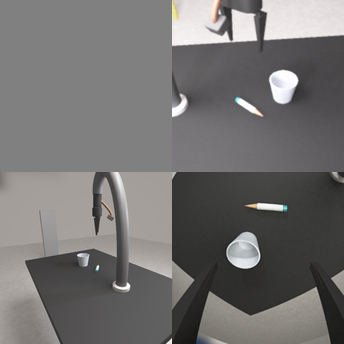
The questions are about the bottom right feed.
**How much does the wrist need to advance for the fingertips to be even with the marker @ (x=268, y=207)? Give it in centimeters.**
Roughly 23.3 cm.

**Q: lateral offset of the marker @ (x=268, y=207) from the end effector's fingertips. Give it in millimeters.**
Roughly 12 mm to the right for the marker @ (x=268, y=207).

